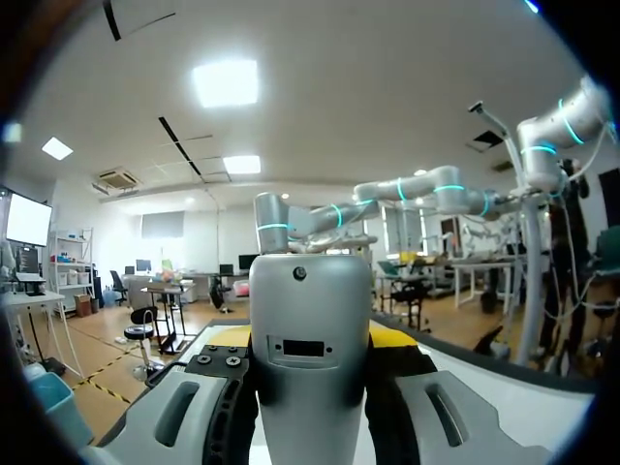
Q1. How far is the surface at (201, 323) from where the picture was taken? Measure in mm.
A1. 2853 millimetres from the camera.

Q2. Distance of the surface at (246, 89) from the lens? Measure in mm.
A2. Somewhere near 1501 millimetres.

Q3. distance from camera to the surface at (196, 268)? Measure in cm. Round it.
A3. Around 433 centimetres.

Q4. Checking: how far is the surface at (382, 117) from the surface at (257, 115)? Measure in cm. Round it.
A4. Close to 151 centimetres.

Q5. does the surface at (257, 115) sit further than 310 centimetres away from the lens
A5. no

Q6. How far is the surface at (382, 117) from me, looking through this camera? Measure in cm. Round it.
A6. Roughly 212 centimetres.

